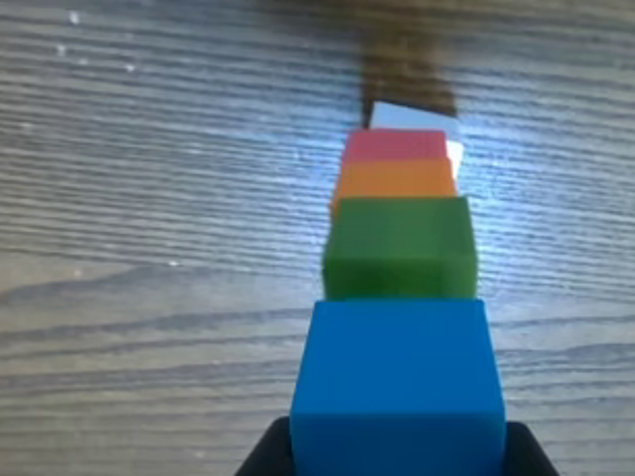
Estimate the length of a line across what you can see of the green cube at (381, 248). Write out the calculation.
Real span: about 2.5 cm
Edge pixels: (327, 249), (474, 247)
Span in pixels = sqrt((474 - 327)^2 + (249 - 247)^2) = 147 px
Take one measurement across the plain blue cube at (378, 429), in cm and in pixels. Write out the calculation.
Real span: about 2.5 cm
Edge pixels: (292, 429), (505, 429)
Span in pixels = 505 - 292 = 213 px
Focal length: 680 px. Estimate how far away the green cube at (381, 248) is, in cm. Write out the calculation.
Distance from the camera = focal length * real span / span in pixels = 680 * 2.5 / 147 = 11.6 cm
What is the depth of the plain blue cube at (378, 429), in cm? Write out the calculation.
Distance from the camera = focal length * real span / span in pixels = 680 * 2.5 / 213 = 8.0 cm
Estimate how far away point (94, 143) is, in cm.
21.3
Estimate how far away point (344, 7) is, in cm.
19.5
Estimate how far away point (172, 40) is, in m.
0.200
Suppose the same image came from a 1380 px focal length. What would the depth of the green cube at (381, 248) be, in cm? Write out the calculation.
Distance from the camera = focal length * real span / span in pixels = 1380 * 2.5 / 147 = 23.5 cm
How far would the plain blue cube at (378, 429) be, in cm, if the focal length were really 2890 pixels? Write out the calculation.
Distance from the camera = focal length * real span / span in pixels = 2890 * 2.5 / 213 = 33.9 cm
